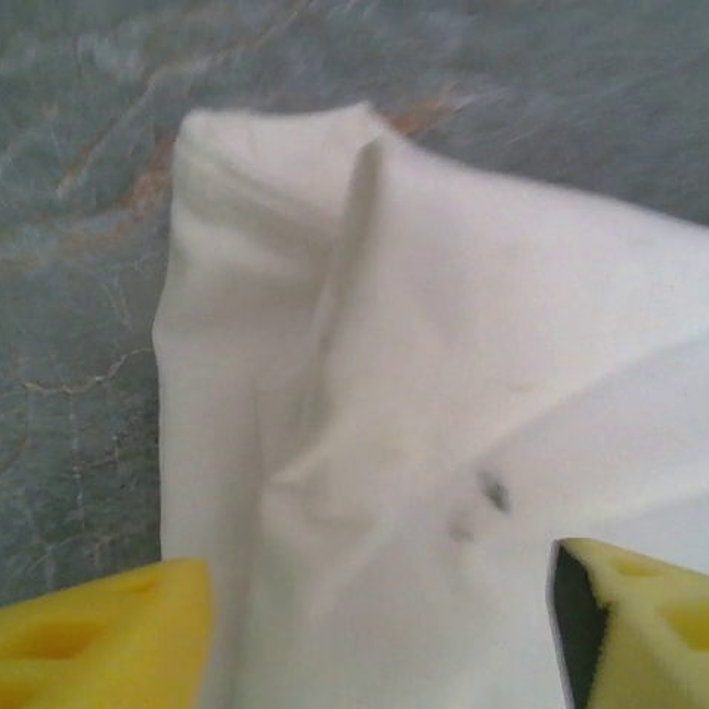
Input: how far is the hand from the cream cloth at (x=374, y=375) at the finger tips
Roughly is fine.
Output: 5 centimeters from the fingertips.
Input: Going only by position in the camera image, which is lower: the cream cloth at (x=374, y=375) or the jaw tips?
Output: The jaw tips are lower in the camera image.
